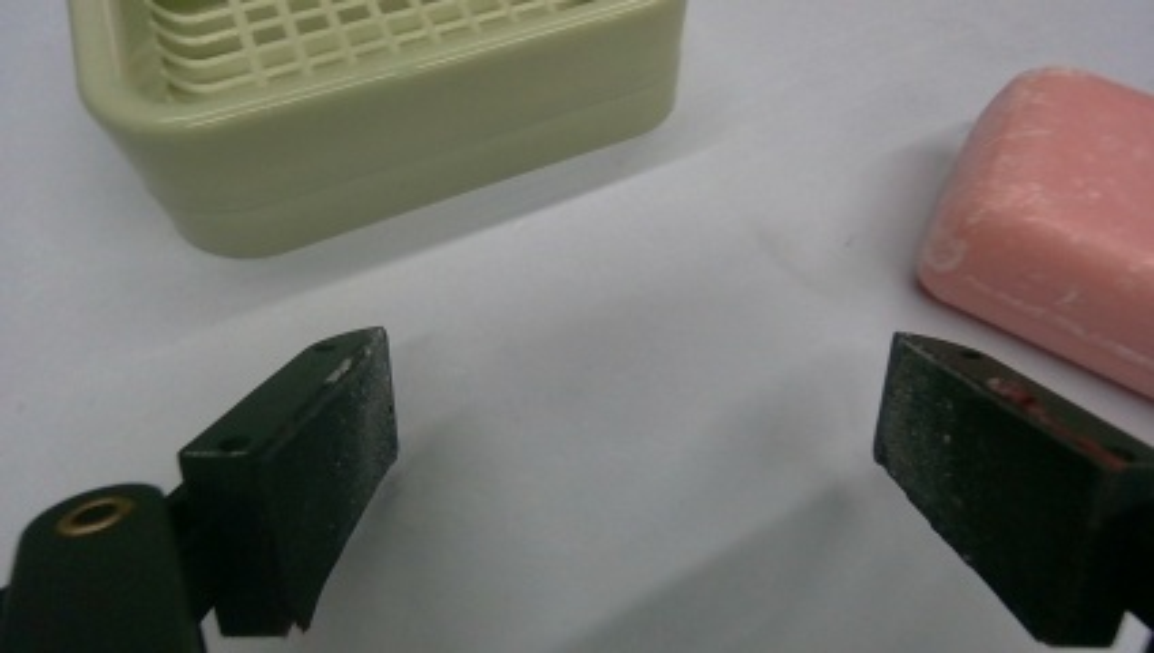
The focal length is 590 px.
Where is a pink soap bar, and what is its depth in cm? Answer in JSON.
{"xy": [1041, 243], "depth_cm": 10.1}
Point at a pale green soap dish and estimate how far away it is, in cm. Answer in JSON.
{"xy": [303, 115], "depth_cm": 10.5}
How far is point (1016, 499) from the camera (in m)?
0.07
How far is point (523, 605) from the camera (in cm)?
9.5
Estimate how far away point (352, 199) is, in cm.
12.3
